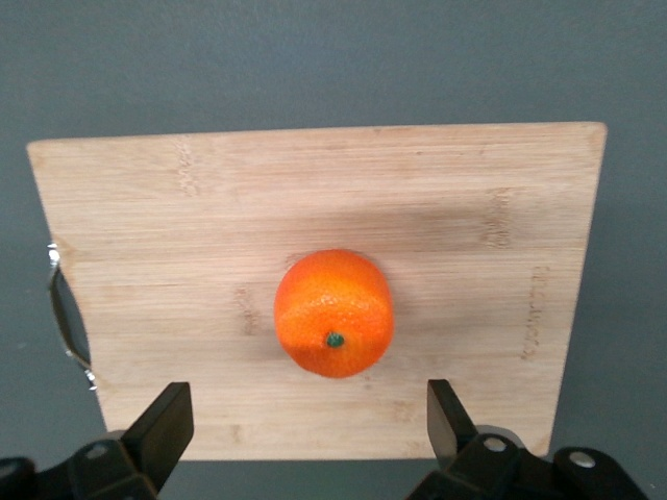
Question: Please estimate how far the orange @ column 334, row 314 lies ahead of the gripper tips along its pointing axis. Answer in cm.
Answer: 4.3 cm more.

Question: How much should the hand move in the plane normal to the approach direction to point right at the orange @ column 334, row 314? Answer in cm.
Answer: You'd move 0.9 cm to the right and 2.8 cm up.

